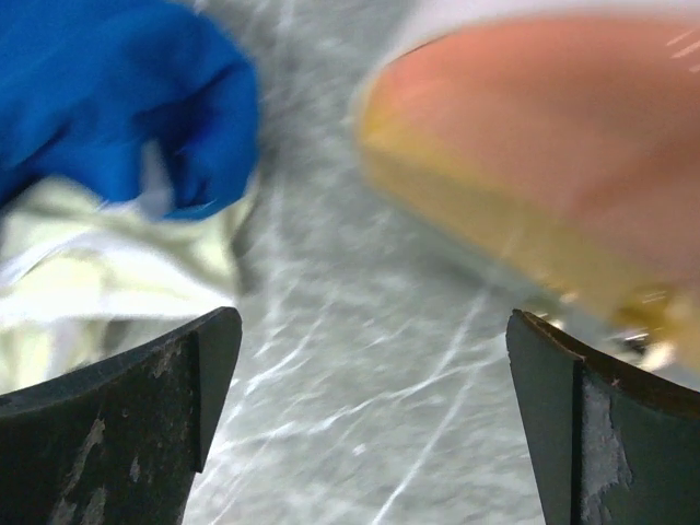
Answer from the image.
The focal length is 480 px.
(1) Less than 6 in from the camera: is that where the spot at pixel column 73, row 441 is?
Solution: yes
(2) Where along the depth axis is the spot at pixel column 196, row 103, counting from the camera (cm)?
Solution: 24.3
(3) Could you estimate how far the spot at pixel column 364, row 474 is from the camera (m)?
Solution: 0.282
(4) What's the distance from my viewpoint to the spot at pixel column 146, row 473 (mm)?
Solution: 104
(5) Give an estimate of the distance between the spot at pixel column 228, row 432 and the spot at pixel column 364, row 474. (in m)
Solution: 0.084
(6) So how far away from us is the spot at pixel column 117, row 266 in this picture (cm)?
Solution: 25.3
